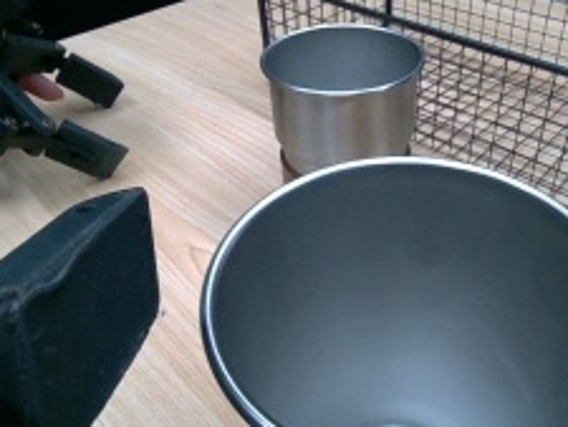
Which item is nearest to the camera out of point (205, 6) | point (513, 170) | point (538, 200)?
point (538, 200)

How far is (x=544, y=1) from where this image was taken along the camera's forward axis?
518 millimetres

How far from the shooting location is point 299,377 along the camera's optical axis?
0.518ft

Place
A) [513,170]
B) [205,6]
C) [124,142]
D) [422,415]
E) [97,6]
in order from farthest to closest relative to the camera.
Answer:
[97,6] → [205,6] → [124,142] → [513,170] → [422,415]

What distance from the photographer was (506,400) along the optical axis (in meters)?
0.149

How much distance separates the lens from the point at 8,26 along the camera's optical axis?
36.5cm

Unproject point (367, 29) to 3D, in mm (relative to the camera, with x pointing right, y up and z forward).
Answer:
(44, 97, 284)

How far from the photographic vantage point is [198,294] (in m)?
0.267

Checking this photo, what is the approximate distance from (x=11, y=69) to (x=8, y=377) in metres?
0.345

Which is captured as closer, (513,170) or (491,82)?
(513,170)

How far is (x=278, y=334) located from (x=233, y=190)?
0.610ft

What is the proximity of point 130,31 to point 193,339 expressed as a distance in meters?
0.381

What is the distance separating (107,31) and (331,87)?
1.057 ft

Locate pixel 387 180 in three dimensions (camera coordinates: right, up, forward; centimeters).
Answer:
(2.8, 0.9, 14.4)

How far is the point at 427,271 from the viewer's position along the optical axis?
0.509 feet

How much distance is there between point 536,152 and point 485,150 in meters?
0.030

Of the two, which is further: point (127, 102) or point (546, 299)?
point (127, 102)

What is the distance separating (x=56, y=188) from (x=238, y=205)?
115 millimetres

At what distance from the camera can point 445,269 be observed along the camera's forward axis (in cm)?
15.3

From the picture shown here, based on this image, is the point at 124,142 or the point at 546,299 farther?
the point at 124,142

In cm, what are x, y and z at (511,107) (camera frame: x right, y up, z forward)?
(15.9, 7.4, 36.5)

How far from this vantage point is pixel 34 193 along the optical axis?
1.129 ft

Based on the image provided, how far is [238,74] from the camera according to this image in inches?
17.40
